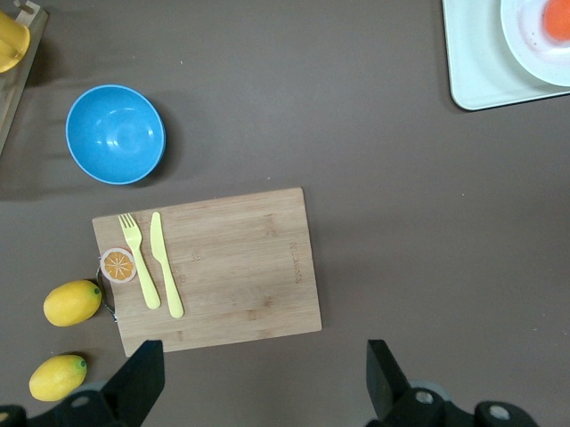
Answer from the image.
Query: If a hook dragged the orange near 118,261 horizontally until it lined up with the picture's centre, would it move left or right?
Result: Right
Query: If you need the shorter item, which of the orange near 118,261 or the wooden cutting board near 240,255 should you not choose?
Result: The wooden cutting board
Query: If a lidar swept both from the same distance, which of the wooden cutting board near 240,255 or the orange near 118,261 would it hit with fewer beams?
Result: The orange
